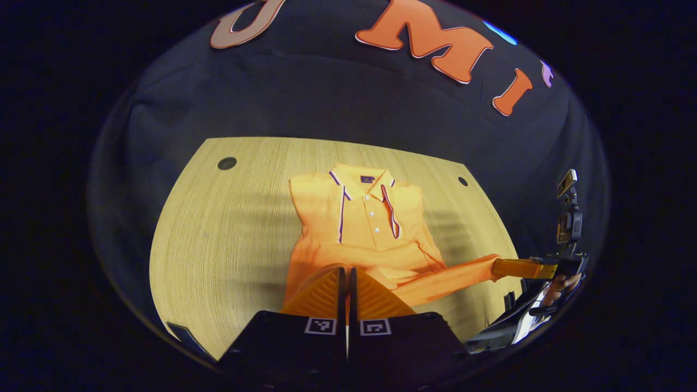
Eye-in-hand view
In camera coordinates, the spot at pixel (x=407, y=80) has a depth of 36.7 cm.
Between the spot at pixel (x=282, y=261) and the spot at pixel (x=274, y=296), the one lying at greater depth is the spot at pixel (x=282, y=261).
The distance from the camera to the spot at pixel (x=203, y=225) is 26.5 cm.
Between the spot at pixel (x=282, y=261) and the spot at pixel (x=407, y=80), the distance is 59.3 cm.
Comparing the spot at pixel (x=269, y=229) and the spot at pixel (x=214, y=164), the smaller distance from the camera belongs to the spot at pixel (x=269, y=229).
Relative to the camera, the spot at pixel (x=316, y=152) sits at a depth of 50.8 cm.
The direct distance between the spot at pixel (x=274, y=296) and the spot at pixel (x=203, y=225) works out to 21.8 cm.
